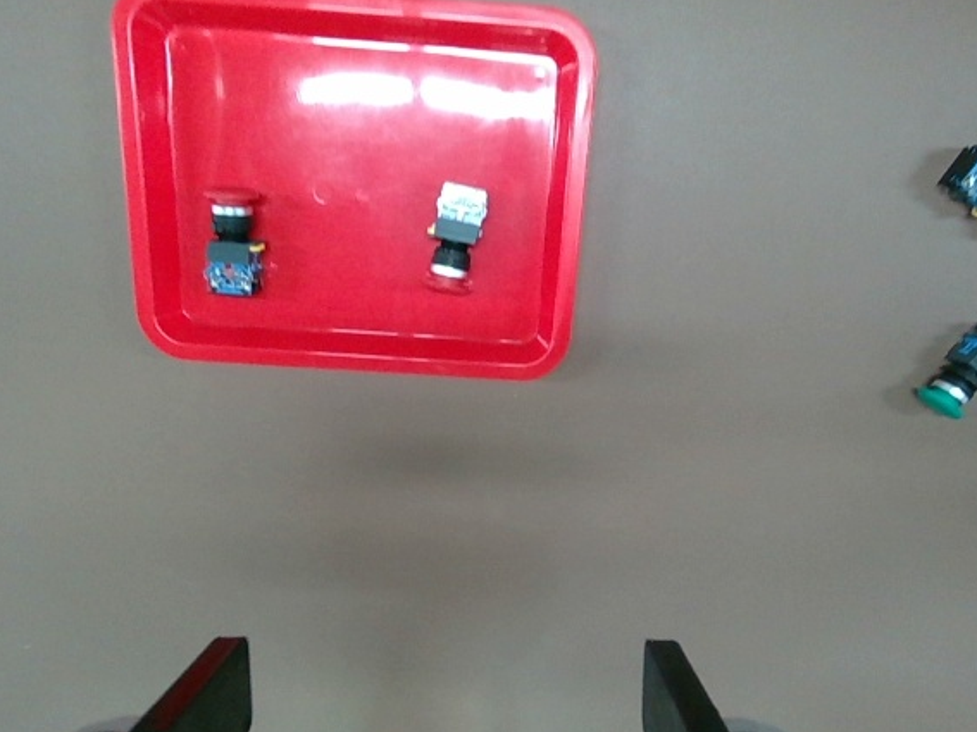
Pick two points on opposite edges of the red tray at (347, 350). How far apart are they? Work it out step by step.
Real span ~ 33.3 cm
Edges: (123, 165), (584, 194)
Apparent span = sqrt((584 - 123)**2 + (194 - 165)**2) = 462 px
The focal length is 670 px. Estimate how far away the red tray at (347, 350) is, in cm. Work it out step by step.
Depth = focal length * real span / apparent span = 670 * 33.3 / 462 = 48.3 cm
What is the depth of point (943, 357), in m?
0.56
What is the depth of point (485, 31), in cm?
46.4
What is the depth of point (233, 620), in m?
0.62
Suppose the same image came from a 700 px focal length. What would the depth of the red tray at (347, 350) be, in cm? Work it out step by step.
Depth = focal length * real span / apparent span = 700 * 33.3 / 462 = 50.5 cm
